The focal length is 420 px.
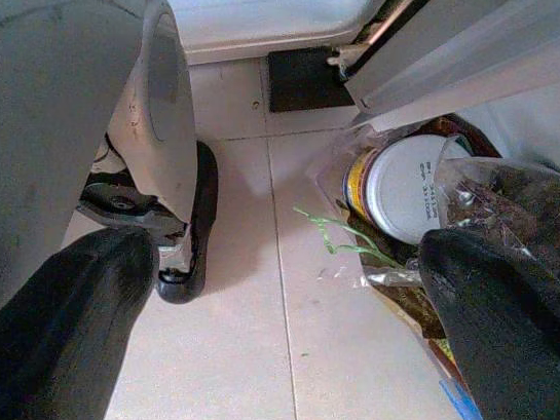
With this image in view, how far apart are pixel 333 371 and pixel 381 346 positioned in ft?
0.243

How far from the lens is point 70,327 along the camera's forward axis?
0.205 feet

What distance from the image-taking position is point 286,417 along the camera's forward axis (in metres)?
0.580

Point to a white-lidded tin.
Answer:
(407,186)

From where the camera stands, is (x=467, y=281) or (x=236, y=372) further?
(x=236, y=372)

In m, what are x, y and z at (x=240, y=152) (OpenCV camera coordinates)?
(-0.054, -0.079, 0.571)

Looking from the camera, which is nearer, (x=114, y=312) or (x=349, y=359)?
(x=114, y=312)

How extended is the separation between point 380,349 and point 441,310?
50.7 centimetres

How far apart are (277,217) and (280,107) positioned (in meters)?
0.147

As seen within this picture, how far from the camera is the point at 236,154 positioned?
1.876 ft

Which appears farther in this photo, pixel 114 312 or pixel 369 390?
pixel 369 390

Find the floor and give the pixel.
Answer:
(243, 356)

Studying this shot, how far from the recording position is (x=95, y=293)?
6.9 cm

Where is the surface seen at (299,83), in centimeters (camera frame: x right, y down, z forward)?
(2.5, -15.9, 52.3)

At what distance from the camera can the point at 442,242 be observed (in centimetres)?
9.5

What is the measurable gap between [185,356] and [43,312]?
1.825 ft

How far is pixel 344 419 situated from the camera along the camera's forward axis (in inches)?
22.76

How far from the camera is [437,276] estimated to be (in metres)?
0.096

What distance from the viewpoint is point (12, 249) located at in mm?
89
